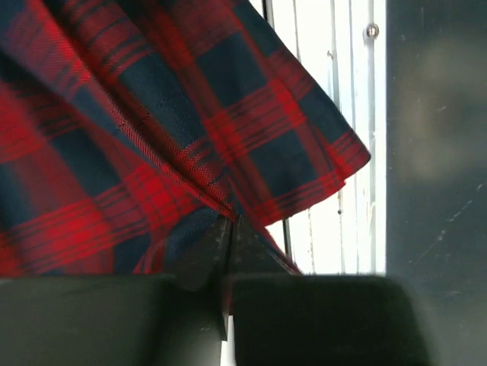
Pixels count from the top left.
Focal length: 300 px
Input: Exercise: find the lateral displacement from the fingertips to the plaid. Use inches.
Output: 1.7 inches left
Input: Tell me whether the jaws would still fall short of the plaid once pushed 1 inch along their axis. Answer yes or no.
Output: yes
